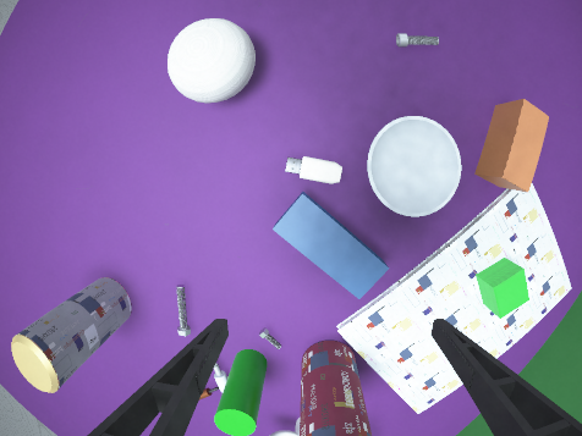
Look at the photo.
3D dist the bowl seen at (413, 166) to the block seen at (330, 246) (metres): 0.097
estimated 3D distance, point (467, 397) to the cylinder seen at (242, 393) (metres): 0.276
lens-to-ball seen at (210, 60) distance (metres): 0.181
